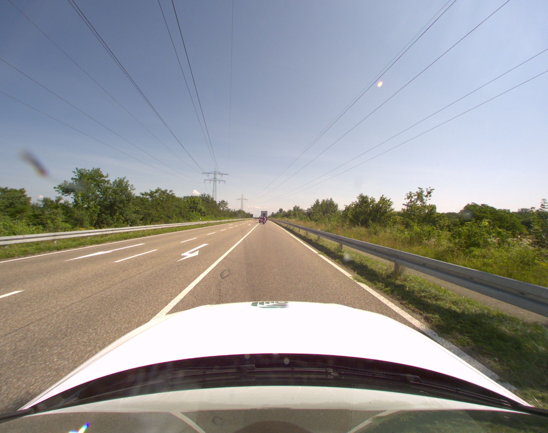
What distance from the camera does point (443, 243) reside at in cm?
992

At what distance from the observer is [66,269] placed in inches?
252

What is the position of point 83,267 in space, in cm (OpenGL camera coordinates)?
(-577, -151, -669)

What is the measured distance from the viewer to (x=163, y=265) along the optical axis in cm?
699

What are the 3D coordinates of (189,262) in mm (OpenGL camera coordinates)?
(-2800, -1513, -7453)

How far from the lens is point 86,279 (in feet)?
17.6

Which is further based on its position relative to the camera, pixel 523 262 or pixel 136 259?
pixel 136 259

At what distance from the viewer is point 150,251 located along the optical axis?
32.1 feet

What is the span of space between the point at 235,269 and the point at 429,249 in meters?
8.03

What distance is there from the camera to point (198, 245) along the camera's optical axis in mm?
12198

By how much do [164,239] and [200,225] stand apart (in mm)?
18326

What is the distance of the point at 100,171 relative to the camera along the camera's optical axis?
26.7 metres

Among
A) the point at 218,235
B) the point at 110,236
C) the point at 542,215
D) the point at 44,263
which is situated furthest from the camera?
the point at 218,235

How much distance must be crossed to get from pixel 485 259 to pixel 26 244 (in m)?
17.1

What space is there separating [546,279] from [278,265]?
6476 millimetres

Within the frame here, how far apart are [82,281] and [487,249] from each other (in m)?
11.7

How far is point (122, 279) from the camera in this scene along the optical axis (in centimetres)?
550

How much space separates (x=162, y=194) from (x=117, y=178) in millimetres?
7096

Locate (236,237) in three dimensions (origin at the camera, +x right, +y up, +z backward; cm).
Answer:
(-281, -155, -1677)

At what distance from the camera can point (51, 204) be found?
27.0 m

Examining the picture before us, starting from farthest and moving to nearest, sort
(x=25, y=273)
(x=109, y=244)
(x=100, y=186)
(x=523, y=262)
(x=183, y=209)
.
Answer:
(x=183, y=209)
(x=100, y=186)
(x=109, y=244)
(x=523, y=262)
(x=25, y=273)

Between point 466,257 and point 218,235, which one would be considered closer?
point 466,257

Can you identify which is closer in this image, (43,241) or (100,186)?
(43,241)
